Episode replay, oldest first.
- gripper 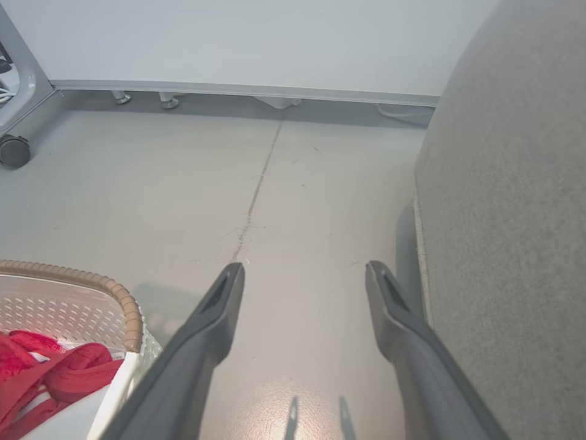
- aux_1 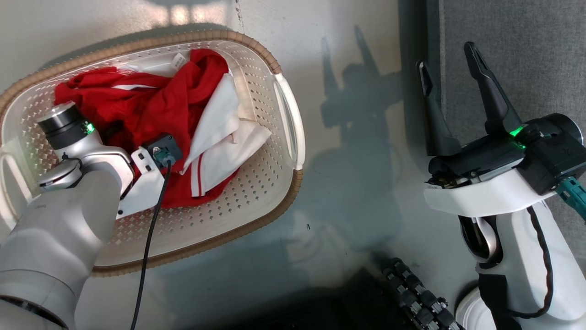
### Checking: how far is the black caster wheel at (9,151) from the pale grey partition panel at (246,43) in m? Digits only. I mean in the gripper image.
0.459

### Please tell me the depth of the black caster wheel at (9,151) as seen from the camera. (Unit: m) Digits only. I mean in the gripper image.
0.524

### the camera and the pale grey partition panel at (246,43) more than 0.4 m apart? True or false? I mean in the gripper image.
True.

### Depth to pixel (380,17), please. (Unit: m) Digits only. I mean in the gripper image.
0.444

